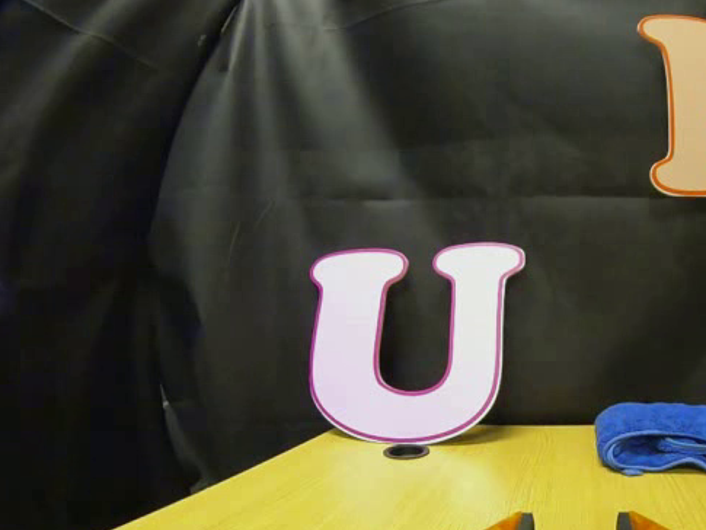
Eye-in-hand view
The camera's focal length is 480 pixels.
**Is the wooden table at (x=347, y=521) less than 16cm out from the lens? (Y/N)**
N.

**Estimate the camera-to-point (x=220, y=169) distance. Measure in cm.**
Maybe 74.0cm.

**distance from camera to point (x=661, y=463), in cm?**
It's roughly 34.2cm from the lens.

